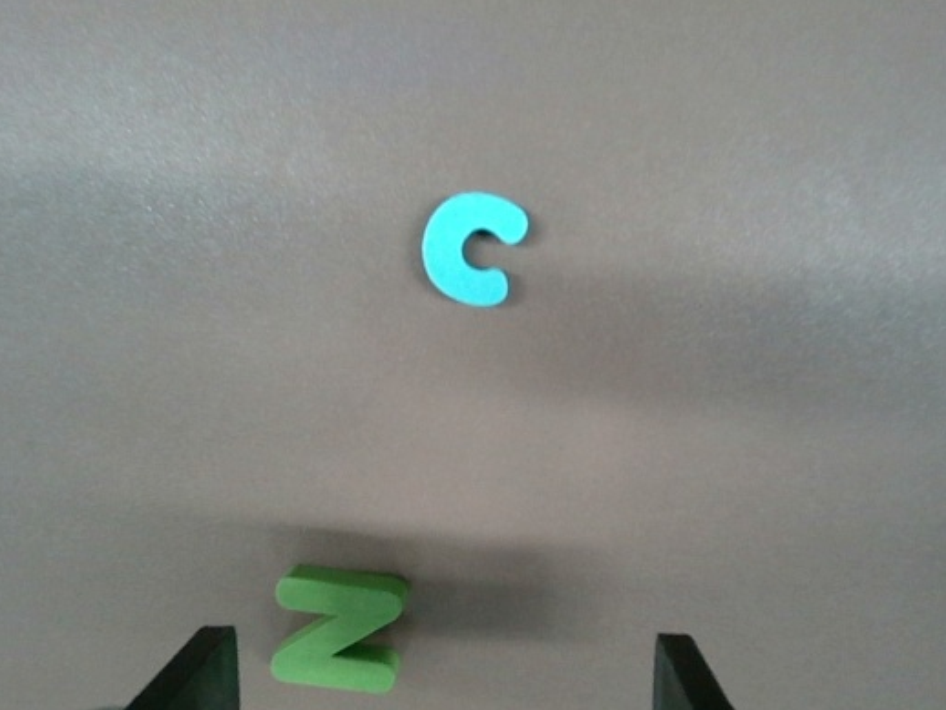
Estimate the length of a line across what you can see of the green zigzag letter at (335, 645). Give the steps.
Real size: about 3.1 cm
Opposite edges: (330, 687), (344, 572)
Size in pixels = sqrt((344 - 330)^2 + (687 - 572)^2) = 116 px
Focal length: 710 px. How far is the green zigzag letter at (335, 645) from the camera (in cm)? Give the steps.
Depth = focal length * real size / size in pixels = 710 * 3.1 / 116 = 19.0 cm
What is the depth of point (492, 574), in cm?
18.3
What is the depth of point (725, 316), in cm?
16.9
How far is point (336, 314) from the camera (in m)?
0.169
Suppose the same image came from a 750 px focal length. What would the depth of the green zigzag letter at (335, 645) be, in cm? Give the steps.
Depth = focal length * real size / size in pixels = 750 * 3.1 / 116 = 20.0 cm
